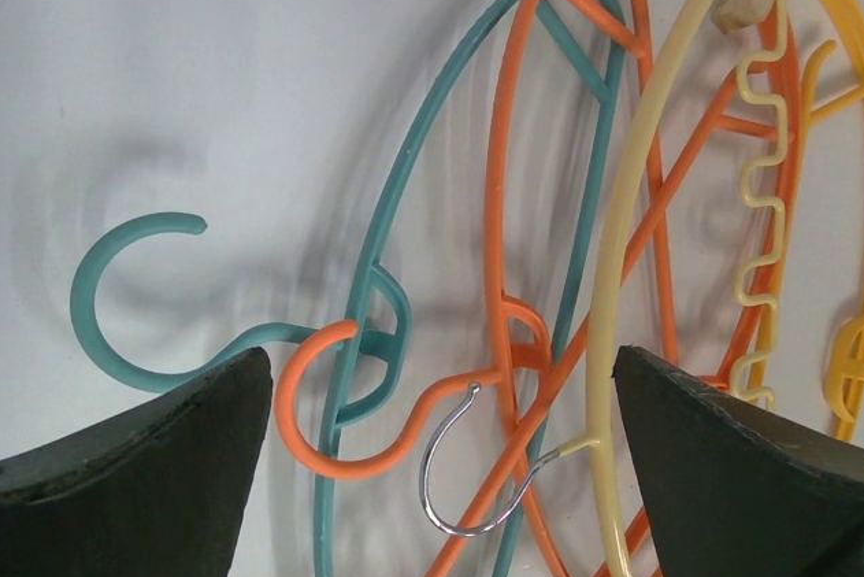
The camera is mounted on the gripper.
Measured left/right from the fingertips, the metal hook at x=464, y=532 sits 0.8 cm to the right.
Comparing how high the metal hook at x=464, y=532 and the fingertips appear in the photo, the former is lower.
